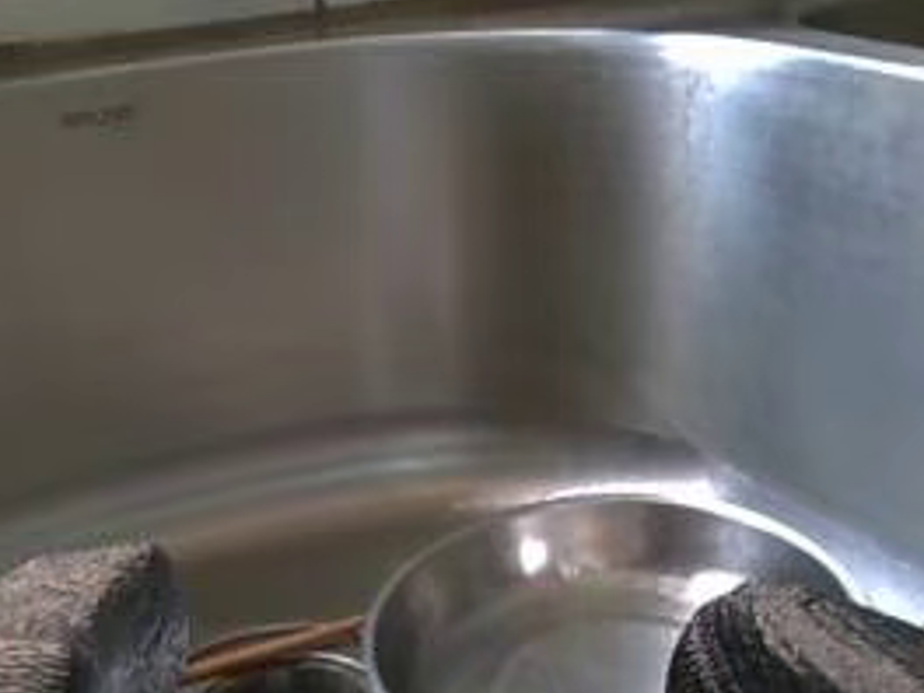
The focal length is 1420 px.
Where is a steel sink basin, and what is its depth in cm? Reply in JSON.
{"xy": [817, 246], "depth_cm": 51.8}
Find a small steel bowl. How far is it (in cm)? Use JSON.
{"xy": [519, 642], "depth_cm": 53.6}
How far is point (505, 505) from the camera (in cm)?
60.9
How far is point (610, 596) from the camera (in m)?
0.551
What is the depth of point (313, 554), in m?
0.595
